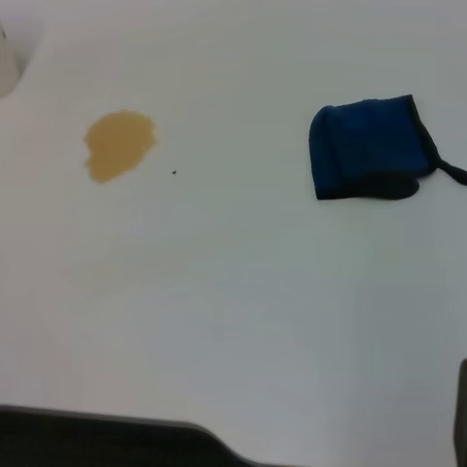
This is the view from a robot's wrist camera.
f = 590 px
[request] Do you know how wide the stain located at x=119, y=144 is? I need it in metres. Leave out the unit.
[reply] 0.078
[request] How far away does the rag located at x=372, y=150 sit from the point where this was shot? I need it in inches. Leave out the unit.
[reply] 23.5
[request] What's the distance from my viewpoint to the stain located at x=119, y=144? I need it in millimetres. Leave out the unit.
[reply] 618
